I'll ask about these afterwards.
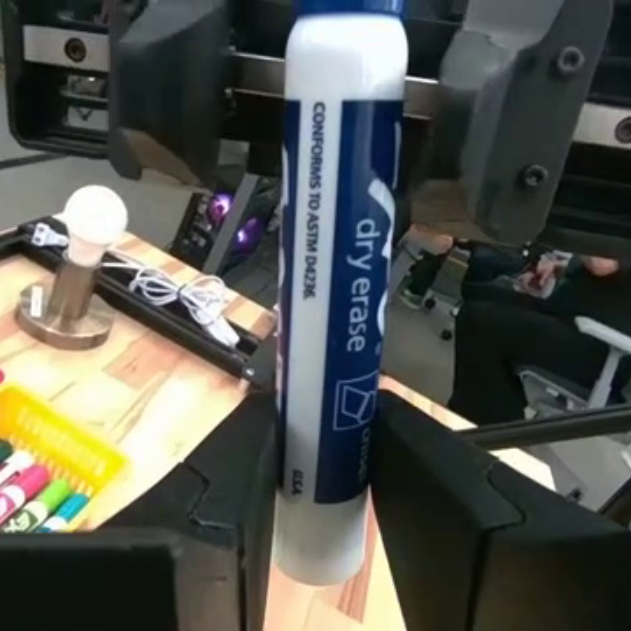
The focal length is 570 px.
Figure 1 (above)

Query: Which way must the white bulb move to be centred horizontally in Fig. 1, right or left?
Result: right
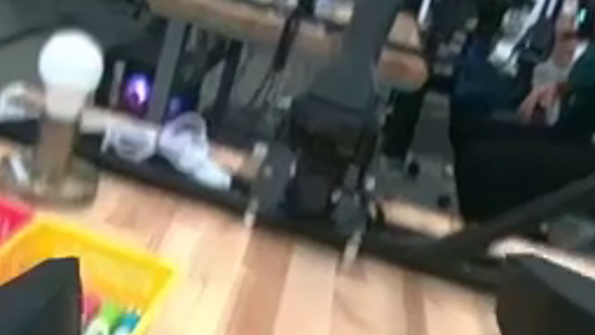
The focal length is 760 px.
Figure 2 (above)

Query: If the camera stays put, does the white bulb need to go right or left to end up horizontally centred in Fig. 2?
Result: right
